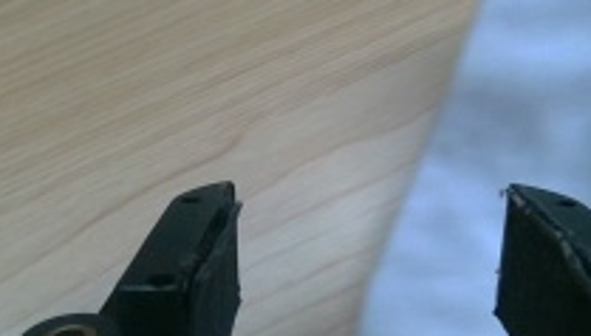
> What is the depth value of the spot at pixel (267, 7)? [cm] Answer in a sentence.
The range from the camera to the spot at pixel (267, 7) is 19.2 cm.
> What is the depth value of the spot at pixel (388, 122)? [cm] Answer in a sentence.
The range from the camera to the spot at pixel (388, 122) is 17.0 cm.
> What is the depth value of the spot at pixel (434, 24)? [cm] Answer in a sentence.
The range from the camera to the spot at pixel (434, 24) is 19.0 cm.
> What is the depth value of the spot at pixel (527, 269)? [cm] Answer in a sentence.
The range from the camera to the spot at pixel (527, 269) is 8.7 cm.
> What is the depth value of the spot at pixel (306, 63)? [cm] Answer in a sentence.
The range from the camera to the spot at pixel (306, 63) is 18.0 cm.
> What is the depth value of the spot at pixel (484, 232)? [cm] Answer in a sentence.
The range from the camera to the spot at pixel (484, 232) is 15.2 cm.
